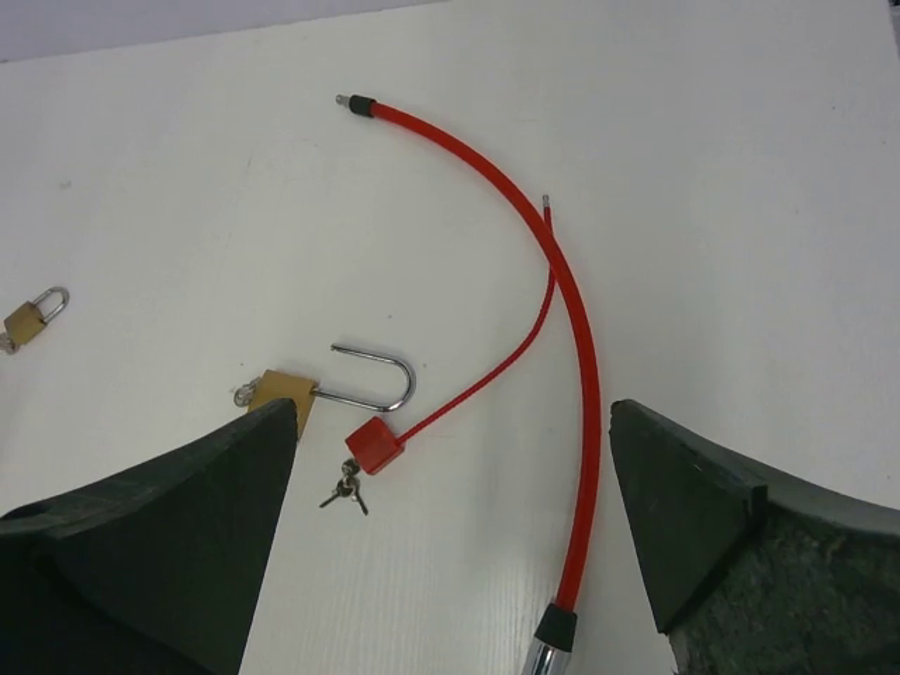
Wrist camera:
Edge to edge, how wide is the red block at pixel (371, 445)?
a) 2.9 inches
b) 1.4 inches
b) 1.4 inches
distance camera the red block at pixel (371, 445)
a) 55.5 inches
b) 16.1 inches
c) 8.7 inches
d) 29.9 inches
b) 16.1 inches
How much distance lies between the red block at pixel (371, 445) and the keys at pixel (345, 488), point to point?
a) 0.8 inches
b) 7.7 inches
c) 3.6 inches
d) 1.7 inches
d) 1.7 inches
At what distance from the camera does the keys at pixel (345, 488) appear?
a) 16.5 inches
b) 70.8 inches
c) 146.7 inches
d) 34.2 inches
a) 16.5 inches
